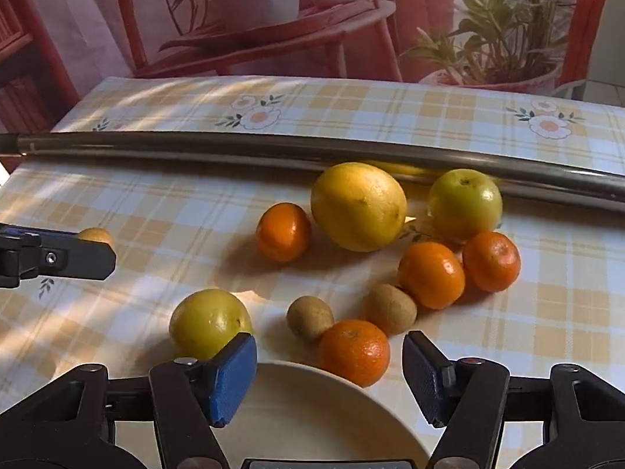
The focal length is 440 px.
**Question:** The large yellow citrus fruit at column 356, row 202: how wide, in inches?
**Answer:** 2.3

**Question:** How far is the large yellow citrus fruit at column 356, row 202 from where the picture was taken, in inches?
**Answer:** 9.8

